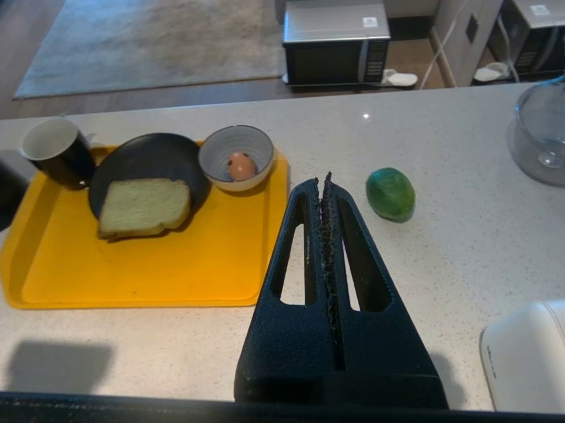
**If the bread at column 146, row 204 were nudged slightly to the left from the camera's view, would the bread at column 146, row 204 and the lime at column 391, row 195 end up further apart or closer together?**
further apart

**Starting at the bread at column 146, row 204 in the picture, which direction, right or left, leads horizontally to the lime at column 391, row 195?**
right

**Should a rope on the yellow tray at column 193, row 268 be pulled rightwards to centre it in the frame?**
yes

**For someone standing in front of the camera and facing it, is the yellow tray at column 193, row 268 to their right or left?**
right

